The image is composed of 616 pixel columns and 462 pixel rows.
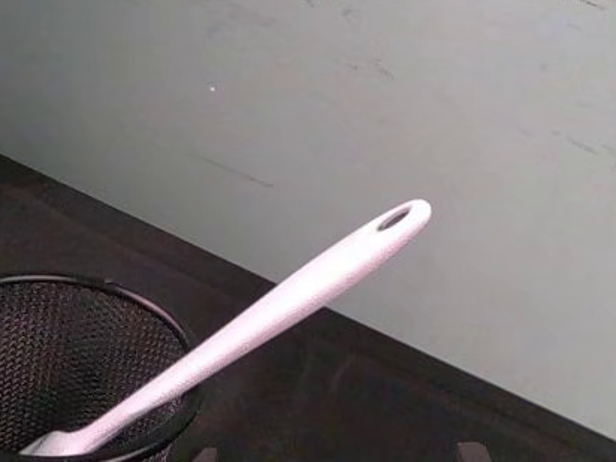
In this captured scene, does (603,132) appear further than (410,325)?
No

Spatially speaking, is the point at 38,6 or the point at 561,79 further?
the point at 38,6

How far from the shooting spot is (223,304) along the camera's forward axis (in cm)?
40.5

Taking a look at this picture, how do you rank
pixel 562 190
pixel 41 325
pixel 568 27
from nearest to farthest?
1. pixel 41 325
2. pixel 568 27
3. pixel 562 190

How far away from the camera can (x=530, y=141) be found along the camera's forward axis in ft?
2.15

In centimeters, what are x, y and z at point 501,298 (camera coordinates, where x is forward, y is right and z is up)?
(72.6, 23.8, -8.3)

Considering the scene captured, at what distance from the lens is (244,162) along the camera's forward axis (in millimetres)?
766

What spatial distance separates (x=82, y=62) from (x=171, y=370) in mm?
711

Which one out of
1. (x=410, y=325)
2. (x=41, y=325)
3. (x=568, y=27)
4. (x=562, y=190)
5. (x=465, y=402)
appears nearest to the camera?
(x=41, y=325)

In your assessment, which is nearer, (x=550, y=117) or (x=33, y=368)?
(x=33, y=368)

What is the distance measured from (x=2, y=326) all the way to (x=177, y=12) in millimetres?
606

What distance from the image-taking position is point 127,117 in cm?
79.3

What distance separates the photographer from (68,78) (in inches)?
31.53

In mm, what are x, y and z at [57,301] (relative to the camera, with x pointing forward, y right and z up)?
(210, -91, -26)

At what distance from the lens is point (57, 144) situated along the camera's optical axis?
0.84 meters

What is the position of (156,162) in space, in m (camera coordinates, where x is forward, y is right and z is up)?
(0.804, -0.208, 0.094)

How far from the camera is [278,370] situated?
36.6cm

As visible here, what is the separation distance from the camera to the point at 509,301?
72.5cm

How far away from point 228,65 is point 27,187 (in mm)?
343

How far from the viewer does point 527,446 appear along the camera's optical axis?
0.37 meters

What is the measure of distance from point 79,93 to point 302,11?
0.34m

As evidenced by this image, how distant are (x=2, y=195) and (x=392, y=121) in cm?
42.8

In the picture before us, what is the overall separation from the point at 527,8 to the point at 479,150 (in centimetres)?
15.4
